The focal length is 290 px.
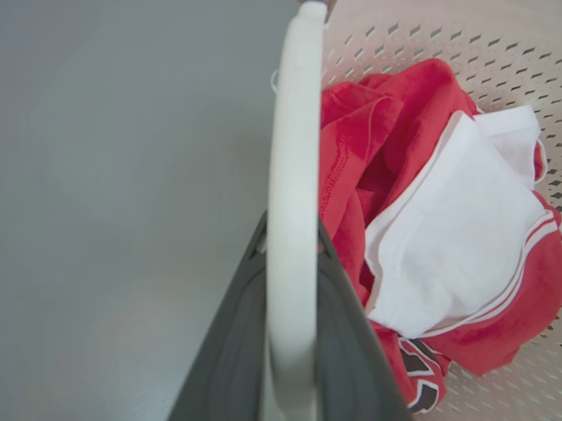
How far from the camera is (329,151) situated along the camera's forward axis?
114 millimetres

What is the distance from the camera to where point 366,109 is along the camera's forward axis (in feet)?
0.38

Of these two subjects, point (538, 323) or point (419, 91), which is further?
point (538, 323)

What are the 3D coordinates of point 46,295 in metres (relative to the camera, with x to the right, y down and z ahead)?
(-0.155, 0.057, 0.184)

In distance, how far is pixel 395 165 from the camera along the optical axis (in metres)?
0.14

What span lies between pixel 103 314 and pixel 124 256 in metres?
0.04

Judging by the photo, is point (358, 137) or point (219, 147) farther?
point (219, 147)

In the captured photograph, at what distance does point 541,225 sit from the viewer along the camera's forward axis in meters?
0.17

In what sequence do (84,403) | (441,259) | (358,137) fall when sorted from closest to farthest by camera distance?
(358,137), (441,259), (84,403)

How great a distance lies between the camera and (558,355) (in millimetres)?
195

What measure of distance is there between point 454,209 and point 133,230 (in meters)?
0.20

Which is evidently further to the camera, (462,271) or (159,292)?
(159,292)

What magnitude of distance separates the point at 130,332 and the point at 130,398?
4.5 centimetres

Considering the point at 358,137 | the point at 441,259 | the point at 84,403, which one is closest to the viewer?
the point at 358,137

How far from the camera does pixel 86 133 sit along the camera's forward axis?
0.625 ft

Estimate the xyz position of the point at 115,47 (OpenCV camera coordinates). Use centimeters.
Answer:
(-11.9, -11.7, 19.5)

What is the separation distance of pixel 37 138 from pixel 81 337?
0.14m

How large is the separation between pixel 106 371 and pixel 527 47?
33.7 centimetres

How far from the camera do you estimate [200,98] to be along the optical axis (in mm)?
205

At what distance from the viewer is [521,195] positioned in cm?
15.7

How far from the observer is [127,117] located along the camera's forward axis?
7.71 inches

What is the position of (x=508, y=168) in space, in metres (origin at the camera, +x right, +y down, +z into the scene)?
(0.124, -0.023, 0.151)

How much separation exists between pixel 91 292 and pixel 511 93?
1.037ft
